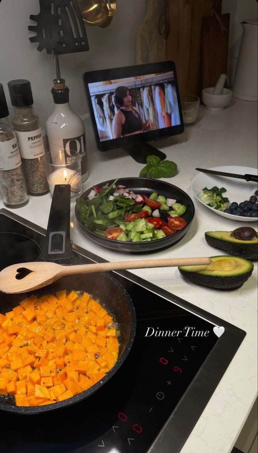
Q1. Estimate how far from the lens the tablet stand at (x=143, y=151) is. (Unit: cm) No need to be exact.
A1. ~125 centimetres

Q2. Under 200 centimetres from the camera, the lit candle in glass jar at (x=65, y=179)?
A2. yes

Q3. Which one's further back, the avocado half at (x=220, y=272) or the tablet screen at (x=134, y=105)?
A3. the tablet screen

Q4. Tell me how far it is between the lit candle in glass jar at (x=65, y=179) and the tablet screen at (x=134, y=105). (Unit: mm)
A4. ~261 millimetres

